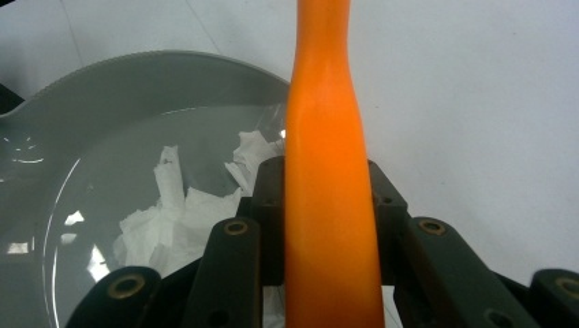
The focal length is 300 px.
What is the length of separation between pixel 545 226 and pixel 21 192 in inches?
10.04

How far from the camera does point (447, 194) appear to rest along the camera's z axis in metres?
0.14

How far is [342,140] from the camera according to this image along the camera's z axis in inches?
3.27

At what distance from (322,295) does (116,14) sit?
0.878 ft

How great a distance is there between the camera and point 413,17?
0.605 feet

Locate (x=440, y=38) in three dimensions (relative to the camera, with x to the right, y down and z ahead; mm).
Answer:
(90, -74, 175)

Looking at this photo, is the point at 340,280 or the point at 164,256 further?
the point at 164,256

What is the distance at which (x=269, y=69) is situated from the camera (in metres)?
0.19

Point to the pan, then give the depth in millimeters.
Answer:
(137, 75), 163 millimeters

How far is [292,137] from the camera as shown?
0.283ft

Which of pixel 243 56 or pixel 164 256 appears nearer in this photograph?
pixel 164 256

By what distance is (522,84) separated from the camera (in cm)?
15.5

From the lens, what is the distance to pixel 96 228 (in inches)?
6.28

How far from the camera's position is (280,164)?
4.16 inches

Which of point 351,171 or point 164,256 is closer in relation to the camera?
point 351,171

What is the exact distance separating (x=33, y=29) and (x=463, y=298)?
339mm

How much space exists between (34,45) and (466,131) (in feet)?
1.04

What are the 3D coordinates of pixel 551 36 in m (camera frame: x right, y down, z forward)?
(0.145, -0.071, 0.164)
